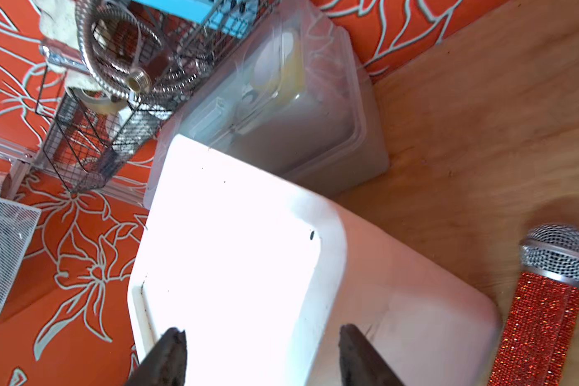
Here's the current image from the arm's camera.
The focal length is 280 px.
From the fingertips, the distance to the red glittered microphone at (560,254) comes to 29.0cm.
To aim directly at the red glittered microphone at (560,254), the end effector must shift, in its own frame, down.
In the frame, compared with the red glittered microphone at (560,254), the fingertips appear lower.
